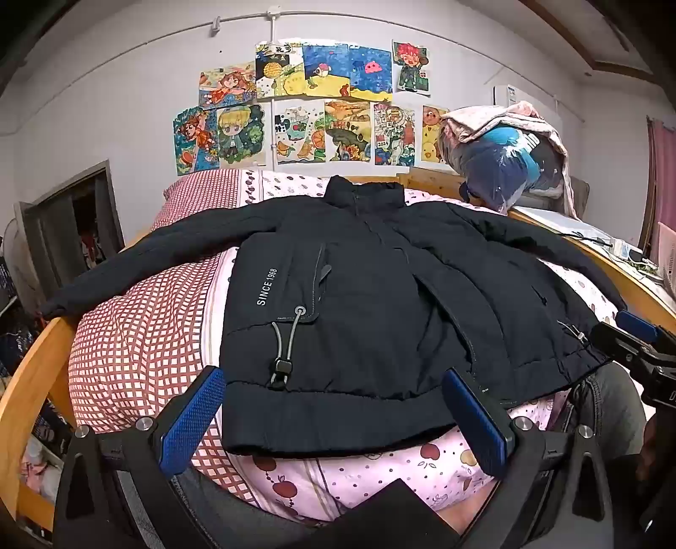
Prompt: Please tell me the depth of pixel x=114, y=340 as seen from the camera. Give it in centimeters.
Response: 18.2

Prompt: Would you say pixel x=152, y=387 sits under 30 cm away from the camera? Reply YES or NO.
Response: YES

Prompt: How much distance separates the camera from pixel x=191, y=175? Give it in centimeters.
Response: 61.0

Prompt: Tell me: pixel x=190, y=349 or pixel x=126, y=267, which is nearer the camera?
Response: pixel x=190, y=349

